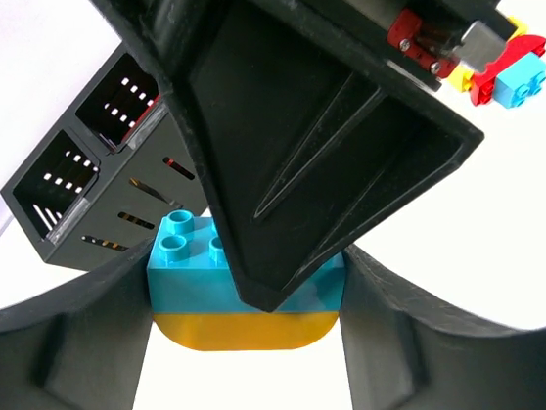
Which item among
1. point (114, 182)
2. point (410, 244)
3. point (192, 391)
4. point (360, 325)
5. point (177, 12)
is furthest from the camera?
point (192, 391)

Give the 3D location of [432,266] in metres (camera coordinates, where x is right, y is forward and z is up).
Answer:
(0.131, 0.317, -0.051)

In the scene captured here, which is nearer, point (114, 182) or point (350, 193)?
point (350, 193)

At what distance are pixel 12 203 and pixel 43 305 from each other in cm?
31.5

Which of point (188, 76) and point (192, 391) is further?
point (192, 391)

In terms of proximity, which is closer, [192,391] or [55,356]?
[55,356]

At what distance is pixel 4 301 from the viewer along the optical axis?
484mm

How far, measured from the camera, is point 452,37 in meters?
0.073

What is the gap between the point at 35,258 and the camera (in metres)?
0.486

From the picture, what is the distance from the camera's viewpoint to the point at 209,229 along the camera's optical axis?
0.444ft

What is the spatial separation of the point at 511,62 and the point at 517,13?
3.33 inches

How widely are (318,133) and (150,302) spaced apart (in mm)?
87

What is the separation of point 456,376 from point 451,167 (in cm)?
4.1

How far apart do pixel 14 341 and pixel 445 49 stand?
0.311ft

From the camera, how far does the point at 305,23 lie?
0.203 feet

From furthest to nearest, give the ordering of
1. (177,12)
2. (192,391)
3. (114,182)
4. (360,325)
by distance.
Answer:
(192,391) → (114,182) → (360,325) → (177,12)

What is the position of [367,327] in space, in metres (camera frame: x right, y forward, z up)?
(0.025, 0.103, -0.033)

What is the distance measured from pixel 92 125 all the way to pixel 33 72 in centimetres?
20.6

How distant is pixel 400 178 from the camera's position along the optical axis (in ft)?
0.288

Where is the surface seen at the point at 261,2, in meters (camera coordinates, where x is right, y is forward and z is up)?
(-0.002, 0.060, 0.032)

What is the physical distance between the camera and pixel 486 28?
7.0 centimetres

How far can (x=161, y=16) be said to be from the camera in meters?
0.063

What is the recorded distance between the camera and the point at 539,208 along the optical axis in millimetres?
303
